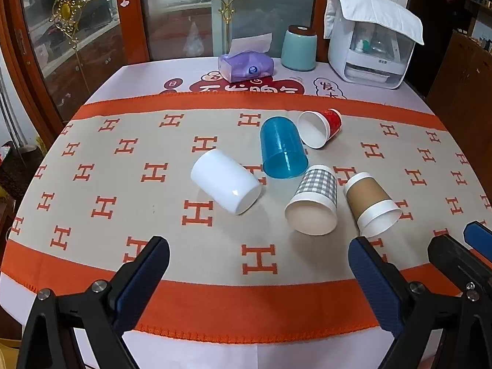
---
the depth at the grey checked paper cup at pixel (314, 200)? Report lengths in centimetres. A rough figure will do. 27 cm
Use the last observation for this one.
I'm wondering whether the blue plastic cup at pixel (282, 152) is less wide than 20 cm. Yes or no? yes
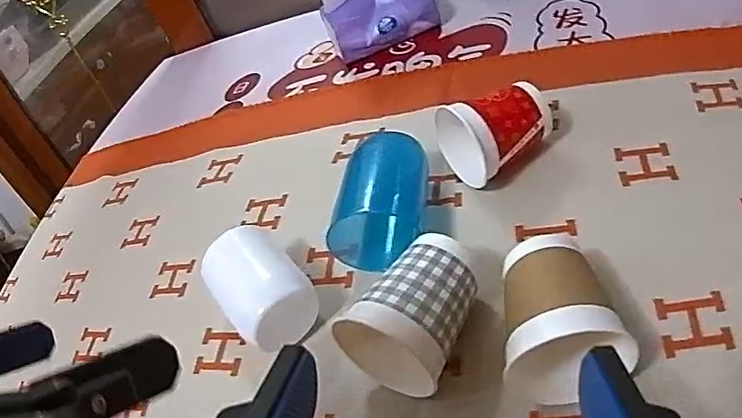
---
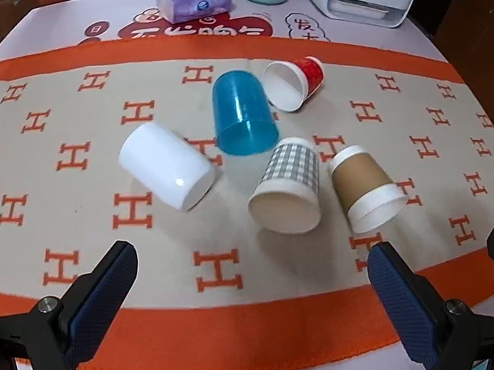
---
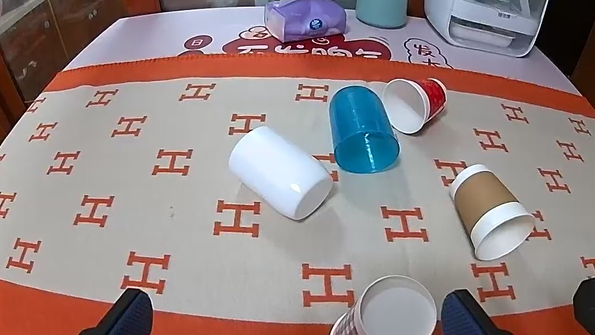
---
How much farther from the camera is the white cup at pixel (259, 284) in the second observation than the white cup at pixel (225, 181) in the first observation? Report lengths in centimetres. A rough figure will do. 6 cm
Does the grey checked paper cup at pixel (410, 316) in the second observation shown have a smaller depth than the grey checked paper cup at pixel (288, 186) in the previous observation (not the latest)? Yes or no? no
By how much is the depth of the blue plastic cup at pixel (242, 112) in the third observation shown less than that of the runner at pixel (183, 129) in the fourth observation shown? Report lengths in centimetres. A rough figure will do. 11 cm
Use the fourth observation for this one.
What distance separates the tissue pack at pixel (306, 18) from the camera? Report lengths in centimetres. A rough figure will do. 58 cm
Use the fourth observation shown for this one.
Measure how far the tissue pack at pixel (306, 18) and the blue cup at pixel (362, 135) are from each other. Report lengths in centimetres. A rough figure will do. 35 cm
